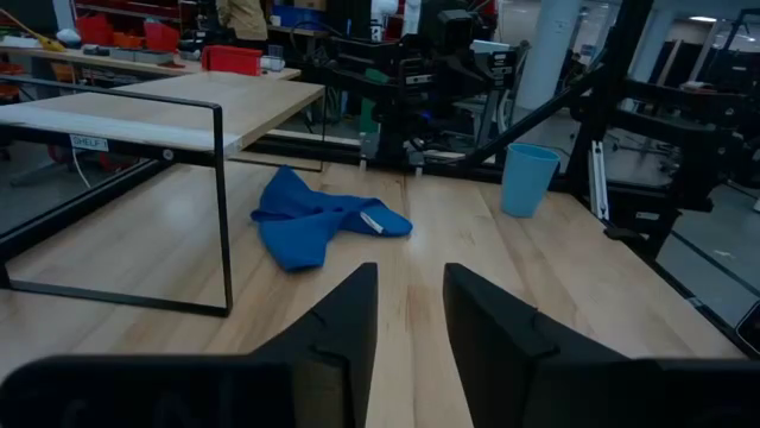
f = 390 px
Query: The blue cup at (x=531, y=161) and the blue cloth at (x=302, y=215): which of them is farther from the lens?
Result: Looks like the blue cup.
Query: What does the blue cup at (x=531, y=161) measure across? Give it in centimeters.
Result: 6.9 cm, roughly.
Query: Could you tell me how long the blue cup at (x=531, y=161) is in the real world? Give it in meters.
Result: It's about 0.119 m long.
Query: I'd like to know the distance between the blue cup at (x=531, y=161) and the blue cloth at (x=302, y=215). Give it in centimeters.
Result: Approximately 34.4 cm.
